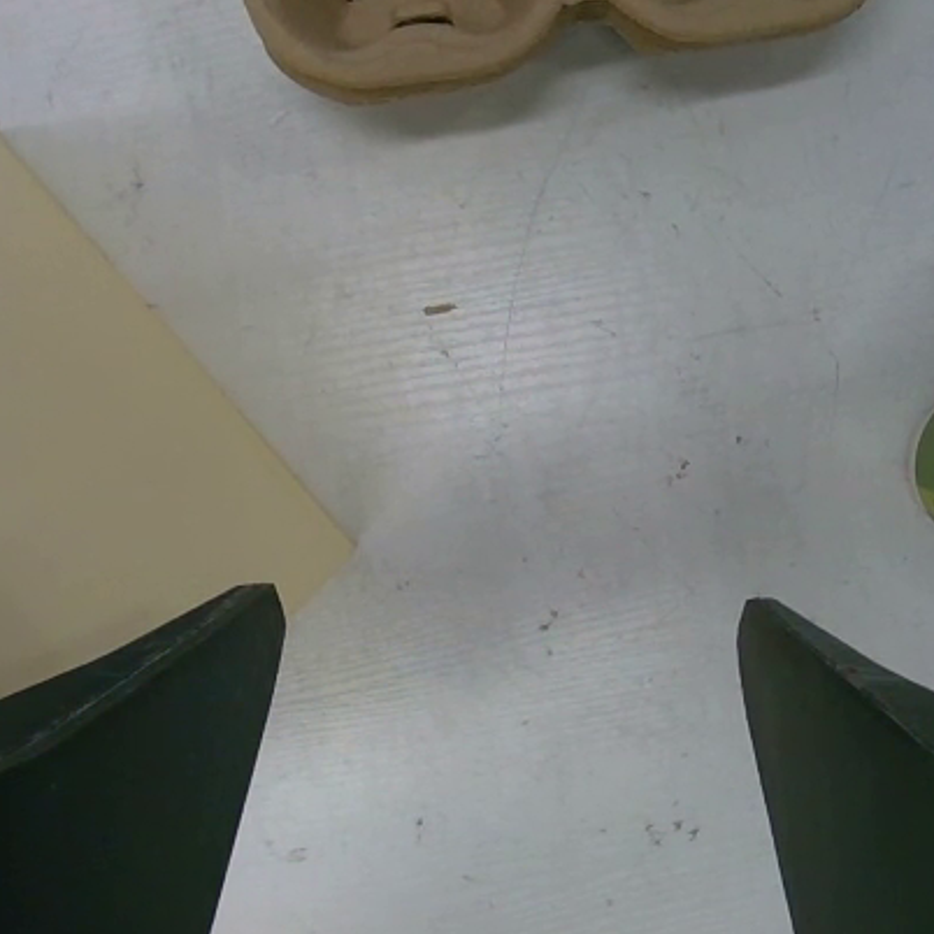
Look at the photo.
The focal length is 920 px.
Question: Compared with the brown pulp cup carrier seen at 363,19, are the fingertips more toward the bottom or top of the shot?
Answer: bottom

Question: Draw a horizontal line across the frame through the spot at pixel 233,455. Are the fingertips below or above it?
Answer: below

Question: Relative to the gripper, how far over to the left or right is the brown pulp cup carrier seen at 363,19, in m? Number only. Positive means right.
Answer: -0.060

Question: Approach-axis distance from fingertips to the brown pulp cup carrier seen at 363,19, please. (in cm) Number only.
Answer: 25.5

